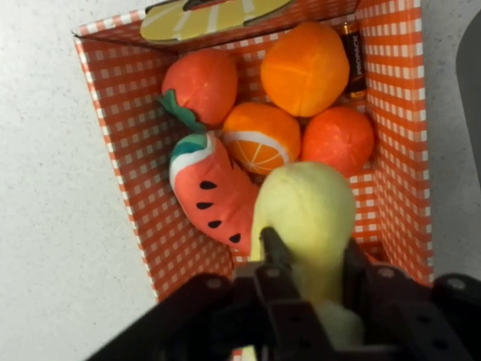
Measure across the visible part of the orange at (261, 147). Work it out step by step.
True size ≈ 4.9 cm
Endpoints: (261, 103), (261, 174)
Size in the image = 174 − 103 = 71 px
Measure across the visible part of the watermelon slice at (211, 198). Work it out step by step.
True size ≈ 5.2 cm
Endpoints: (188, 218), (244, 172)
Size in the image = √((244 − 188)² + (218 − 172)²) = 72 px
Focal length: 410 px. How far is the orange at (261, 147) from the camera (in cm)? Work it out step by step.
Depth = focal length × true size ÷ size in the image = 410 × 4.9 ÷ 71 = 28.3 cm
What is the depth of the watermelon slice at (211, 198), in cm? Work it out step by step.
Depth = focal length × true size ÷ size in the image = 410 × 5.2 ÷ 72 = 29.6 cm
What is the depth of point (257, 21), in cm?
17.9
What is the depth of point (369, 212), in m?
0.328
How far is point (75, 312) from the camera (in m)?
0.473
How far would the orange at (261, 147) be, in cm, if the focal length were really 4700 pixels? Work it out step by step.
Depth = focal length × true size ÷ size in the image = 4700 × 4.9 ÷ 71 = 324.4 cm
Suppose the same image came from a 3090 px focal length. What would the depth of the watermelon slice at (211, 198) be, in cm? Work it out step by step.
Depth = focal length × true size ÷ size in the image = 3090 × 5.2 ÷ 72 = 223.2 cm
